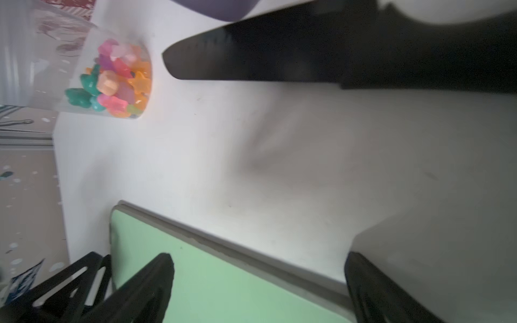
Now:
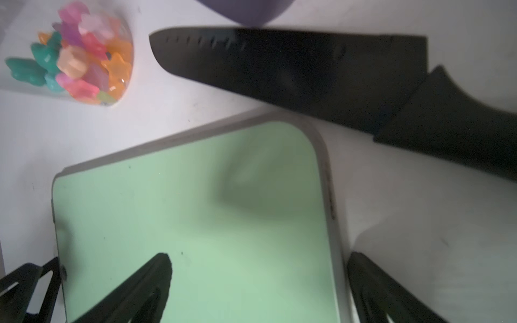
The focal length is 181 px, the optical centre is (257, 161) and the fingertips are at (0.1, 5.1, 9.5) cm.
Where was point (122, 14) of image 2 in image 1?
[142, 41]
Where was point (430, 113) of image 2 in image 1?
[385, 45]
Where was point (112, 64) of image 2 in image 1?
[136, 81]
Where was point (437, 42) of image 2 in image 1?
out of view
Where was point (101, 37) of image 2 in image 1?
[126, 60]
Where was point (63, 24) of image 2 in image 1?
[100, 56]
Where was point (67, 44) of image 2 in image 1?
[103, 70]
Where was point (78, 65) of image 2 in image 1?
[111, 84]
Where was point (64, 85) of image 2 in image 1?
[103, 103]
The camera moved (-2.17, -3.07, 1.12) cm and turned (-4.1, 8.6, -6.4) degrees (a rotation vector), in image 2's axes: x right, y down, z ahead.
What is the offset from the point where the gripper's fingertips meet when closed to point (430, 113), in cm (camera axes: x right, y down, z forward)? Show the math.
In image 1: (385, 45)
Lens distortion: small
Corrected for the turn = (385, 45) rotated by (4.1, -8.6, 6.4) degrees = (364, 51)
Disparity in x = 364 - 430 = -66 px
Pixels from centre = 364 - 257 = 107 px
Depth = (focal length × move right - pixels from centre × move ahead) / disparity = (181 × (-2.17) - 107 × 1.12) / (-66) = (-392.77 - 119.84) / (-66) = -512.61 / (-66) = 7.8 cm
Right of the camera ≈ 7.5 cm
Down from the camera ≈ -1.9 cm
Offset = (right, down, depth) - fingertips = (7.5, -1.9, 7.8) - (0.1, 5.1, 9.5) = (7.4, -7.0, -1.7) cm
Is that point where the fingertips would close? no
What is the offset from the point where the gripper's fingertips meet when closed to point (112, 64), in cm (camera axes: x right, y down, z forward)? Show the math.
In image 1: (136, 81)
Lens distortion: small
Corrected for the turn = (136, 81) rotated by (4.1, -8.6, 6.4) degrees = (98, 37)
Disparity in y = 37 - 64 = -27 px
Pixels from centre = 37 - 161 = -124 px
Depth = (focal length × move down - pixels from centre × move ahead) / disparity = (181 × (-3.07) - (-124) × 1.12) / (-27) = (-555.67 - (-138.88)) / (-27) = -416.79 / (-27) = 15.4 cm
Right of the camera ≈ -12.3 cm
Down from the camera ≈ -7.7 cm
Offset = (right, down, depth) - fingertips = (-12.3, -7.7, 15.4) - (0.1, 5.1, 9.5) = (-12.4, -12.8, 5.9) cm
Is that point where the fingertips would close? no
